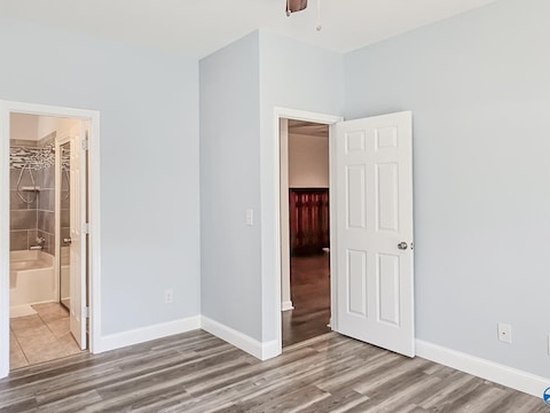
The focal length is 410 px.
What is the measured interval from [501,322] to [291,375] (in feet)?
4.86

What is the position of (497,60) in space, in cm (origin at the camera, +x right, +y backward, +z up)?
(150, -290, 99)

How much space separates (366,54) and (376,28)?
42 centimetres

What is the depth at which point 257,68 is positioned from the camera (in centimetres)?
327

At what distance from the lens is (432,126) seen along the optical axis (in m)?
3.25

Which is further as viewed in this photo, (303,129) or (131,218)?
(303,129)

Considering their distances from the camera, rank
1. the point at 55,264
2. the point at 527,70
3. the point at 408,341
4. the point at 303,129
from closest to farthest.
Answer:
the point at 527,70, the point at 408,341, the point at 55,264, the point at 303,129

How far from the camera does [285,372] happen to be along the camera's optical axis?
305cm

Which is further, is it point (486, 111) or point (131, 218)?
point (131, 218)

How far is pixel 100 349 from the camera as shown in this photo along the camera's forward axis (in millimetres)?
3341

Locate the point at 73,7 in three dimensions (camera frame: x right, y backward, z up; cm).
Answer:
(-138, -276, 136)

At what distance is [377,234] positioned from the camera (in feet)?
11.4

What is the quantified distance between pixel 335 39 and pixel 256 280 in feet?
6.91

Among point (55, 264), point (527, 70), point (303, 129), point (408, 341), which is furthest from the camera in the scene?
point (303, 129)

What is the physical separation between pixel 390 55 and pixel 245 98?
4.13 ft

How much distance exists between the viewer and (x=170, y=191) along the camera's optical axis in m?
3.75

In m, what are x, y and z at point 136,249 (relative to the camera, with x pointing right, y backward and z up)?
(-1.21, -3.56, -0.38)

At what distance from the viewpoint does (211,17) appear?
301 centimetres

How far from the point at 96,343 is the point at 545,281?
10.8 feet

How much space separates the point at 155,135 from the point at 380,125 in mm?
1934

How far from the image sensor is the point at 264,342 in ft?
10.8

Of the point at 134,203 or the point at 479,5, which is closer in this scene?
the point at 479,5

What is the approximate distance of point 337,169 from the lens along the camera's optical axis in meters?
3.77
